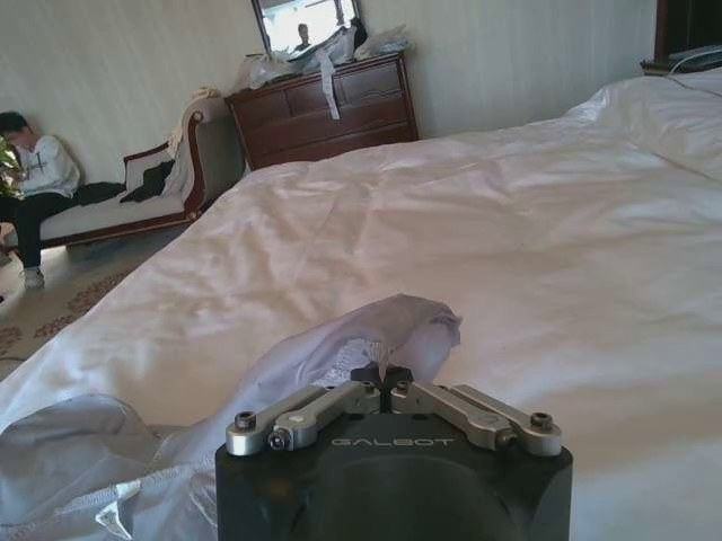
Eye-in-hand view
Input: From this vantage point, how far off is the spot at (615,34)? No need to be exact.
Output: approx. 2.9 meters
Input: Is the spot at (135,210) less than 7 meters from the camera?
Output: yes
Input: Based on this photo, what's the distance between the spot at (18,193) and the spot at (169,95)? No need to be exact.
Output: approx. 1.5 meters
